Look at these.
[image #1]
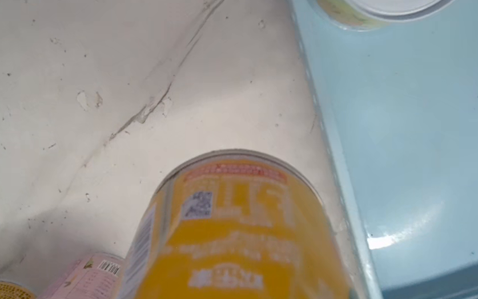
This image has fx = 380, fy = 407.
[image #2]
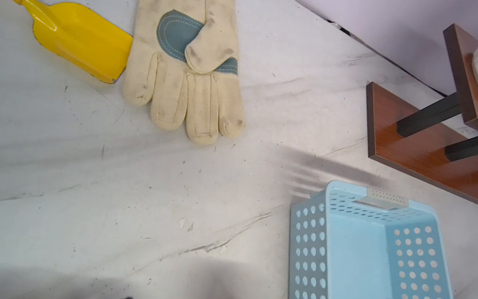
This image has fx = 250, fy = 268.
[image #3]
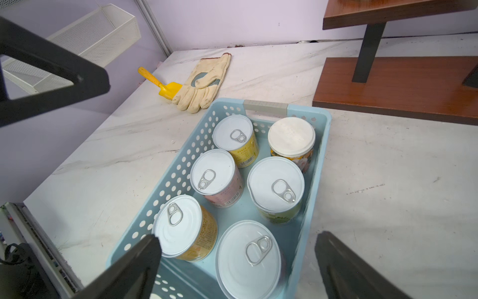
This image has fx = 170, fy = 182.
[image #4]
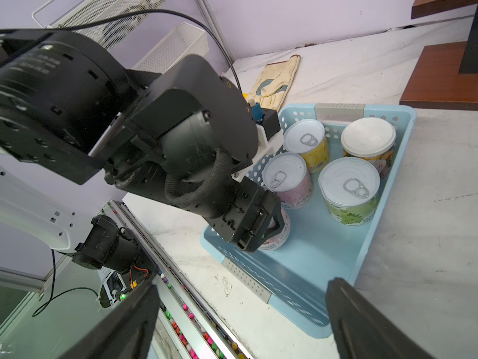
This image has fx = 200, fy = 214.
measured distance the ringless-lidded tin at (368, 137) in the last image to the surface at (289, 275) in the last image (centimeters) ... 21.9
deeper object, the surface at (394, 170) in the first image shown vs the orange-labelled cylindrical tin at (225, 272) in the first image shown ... surface at (394, 170) in the first image shown
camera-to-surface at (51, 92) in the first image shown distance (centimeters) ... 25.0
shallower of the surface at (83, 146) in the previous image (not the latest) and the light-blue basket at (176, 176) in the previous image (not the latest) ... light-blue basket at (176, 176) in the previous image (not the latest)
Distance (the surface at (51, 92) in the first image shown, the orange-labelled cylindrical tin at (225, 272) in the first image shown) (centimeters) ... 22.2
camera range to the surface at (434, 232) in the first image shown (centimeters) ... 25.7
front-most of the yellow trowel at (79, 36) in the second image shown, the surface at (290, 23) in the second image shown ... yellow trowel at (79, 36) in the second image shown
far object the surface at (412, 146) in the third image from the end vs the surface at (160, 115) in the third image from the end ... surface at (412, 146) in the third image from the end
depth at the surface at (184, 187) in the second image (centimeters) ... 29.0
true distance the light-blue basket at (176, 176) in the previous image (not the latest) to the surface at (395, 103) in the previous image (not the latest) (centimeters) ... 40.0
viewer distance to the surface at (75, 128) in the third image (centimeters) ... 56.4
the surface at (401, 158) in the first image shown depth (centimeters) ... 24.8
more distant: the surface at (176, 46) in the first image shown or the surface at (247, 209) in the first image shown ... surface at (176, 46) in the first image shown
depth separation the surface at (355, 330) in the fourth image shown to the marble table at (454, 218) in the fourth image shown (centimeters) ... 17.8
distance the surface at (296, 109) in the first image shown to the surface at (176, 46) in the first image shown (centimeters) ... 8.4
